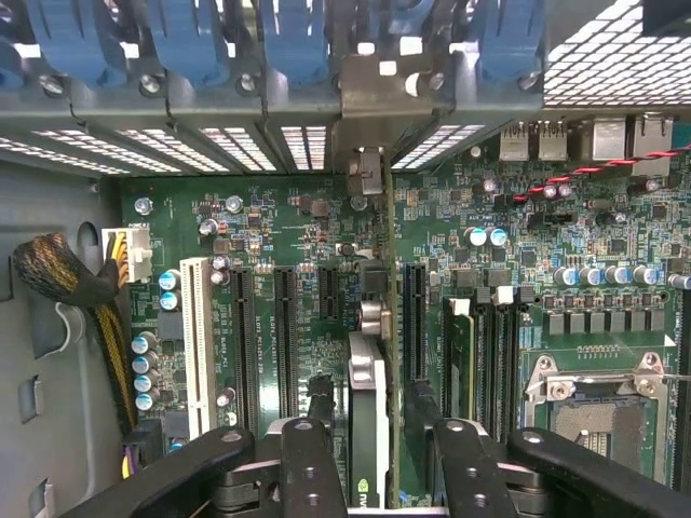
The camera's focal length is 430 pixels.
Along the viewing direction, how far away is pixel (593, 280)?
Estimated at 8.1in.
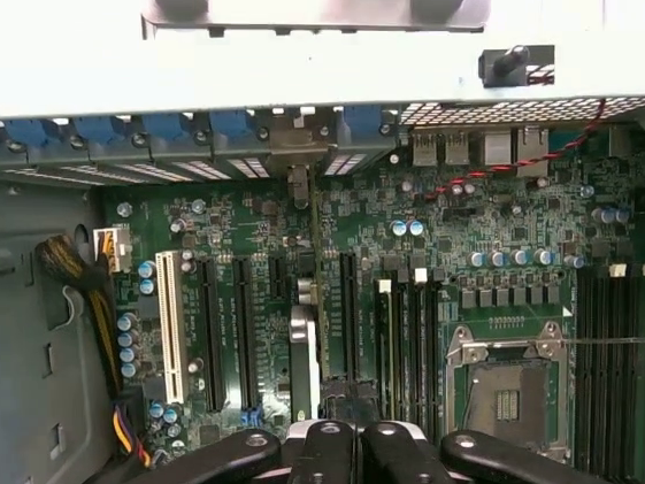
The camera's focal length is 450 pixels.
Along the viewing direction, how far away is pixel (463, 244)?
Estimated at 10.6in.
